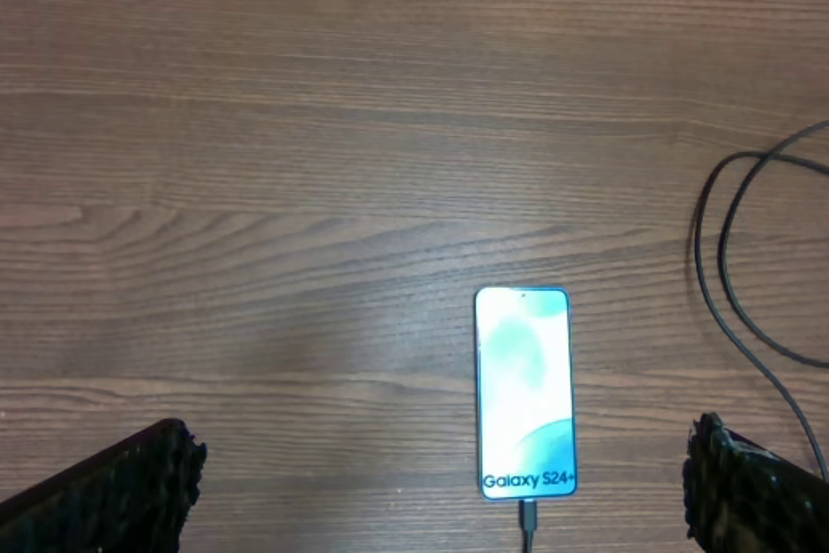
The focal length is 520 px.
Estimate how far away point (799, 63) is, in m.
0.504
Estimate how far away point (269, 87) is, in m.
0.415
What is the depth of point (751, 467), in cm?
7.9
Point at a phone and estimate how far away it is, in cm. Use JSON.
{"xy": [523, 331], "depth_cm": 40.6}
